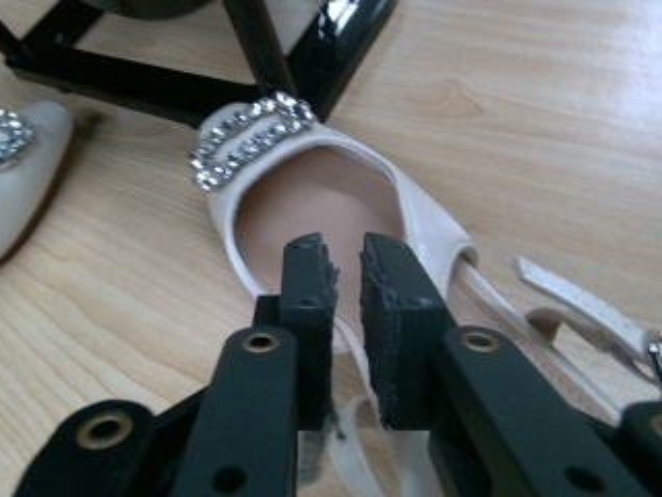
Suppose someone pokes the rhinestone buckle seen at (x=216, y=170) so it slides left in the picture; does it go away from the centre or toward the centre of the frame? away from the centre
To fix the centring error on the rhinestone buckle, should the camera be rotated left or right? left
